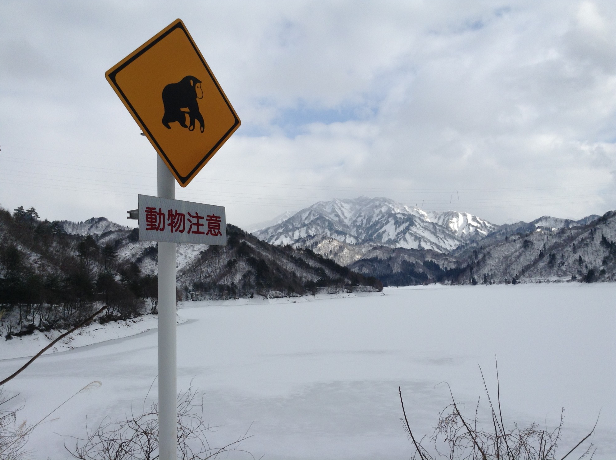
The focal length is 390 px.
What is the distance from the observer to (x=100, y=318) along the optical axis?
2462 cm

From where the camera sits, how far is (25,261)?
84.2 feet

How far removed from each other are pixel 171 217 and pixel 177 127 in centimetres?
41

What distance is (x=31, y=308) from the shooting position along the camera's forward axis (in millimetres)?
21465

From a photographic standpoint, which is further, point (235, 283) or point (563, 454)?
point (235, 283)

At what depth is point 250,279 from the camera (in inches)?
3133

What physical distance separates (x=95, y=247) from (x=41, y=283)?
26.6 metres

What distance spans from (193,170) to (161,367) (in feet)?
2.87

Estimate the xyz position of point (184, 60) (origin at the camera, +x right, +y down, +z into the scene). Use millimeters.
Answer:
(-579, -792, 1837)

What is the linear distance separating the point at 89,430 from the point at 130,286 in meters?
29.3

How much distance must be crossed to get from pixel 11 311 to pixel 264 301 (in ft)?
157

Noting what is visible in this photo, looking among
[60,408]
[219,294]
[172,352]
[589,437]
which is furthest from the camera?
[219,294]

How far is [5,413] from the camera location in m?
6.81

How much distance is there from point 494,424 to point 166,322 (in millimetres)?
1736

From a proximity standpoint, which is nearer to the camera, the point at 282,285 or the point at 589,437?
the point at 589,437

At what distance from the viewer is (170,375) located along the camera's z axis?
1.67 meters

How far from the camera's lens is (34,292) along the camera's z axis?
21.0 m

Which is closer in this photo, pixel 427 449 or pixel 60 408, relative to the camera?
pixel 427 449

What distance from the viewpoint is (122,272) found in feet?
121

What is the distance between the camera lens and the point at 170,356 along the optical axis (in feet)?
5.45

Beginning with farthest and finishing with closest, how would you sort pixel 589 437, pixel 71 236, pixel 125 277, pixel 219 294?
1. pixel 219 294
2. pixel 71 236
3. pixel 125 277
4. pixel 589 437

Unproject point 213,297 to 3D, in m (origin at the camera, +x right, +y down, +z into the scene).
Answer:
(-17.03, 12.23, 70.94)

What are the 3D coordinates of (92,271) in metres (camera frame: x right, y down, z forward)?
(-18.88, 3.63, 34.37)
